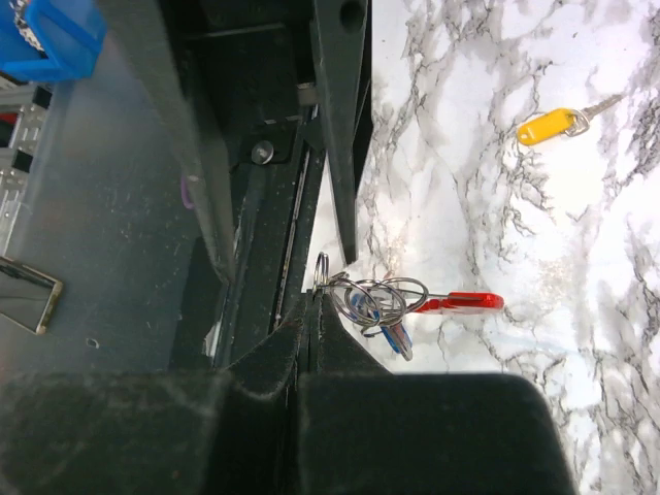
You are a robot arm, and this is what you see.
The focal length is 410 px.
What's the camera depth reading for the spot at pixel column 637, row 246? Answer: 32.3 cm
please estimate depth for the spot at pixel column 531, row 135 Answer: 37.3 cm
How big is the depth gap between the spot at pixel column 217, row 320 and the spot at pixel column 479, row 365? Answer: 11.0 cm
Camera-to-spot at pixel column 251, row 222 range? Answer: 47.2 cm
